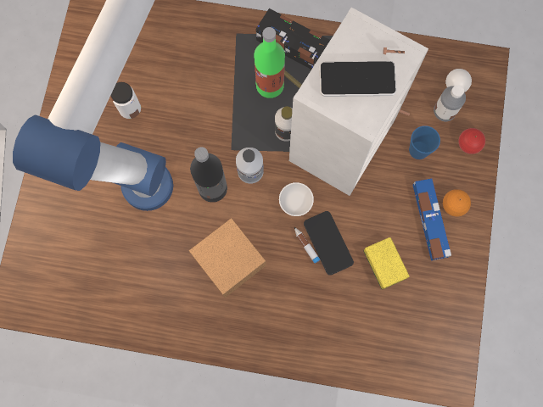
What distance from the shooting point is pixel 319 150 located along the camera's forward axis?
5.433ft

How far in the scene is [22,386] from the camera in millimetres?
2528

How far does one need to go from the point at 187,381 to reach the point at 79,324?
0.84 m

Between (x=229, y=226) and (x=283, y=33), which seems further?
(x=283, y=33)

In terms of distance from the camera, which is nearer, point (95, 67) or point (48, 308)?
point (95, 67)

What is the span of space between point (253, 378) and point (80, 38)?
4.296 feet

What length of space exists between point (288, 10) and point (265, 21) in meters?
1.02

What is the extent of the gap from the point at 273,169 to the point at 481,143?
54.2 cm

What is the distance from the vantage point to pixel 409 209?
6.046 ft

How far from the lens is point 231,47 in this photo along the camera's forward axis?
1.95 metres

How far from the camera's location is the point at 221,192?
1795 mm

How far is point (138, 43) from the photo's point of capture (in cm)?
195.7

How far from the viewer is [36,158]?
1.17 meters

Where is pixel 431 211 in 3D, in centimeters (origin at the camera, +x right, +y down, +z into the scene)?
(40.8, 2.1, 180.5)

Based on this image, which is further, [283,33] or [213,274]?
[283,33]

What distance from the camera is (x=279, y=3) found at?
287.8cm

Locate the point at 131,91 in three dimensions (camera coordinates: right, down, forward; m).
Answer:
(-0.354, -0.283, 1.797)
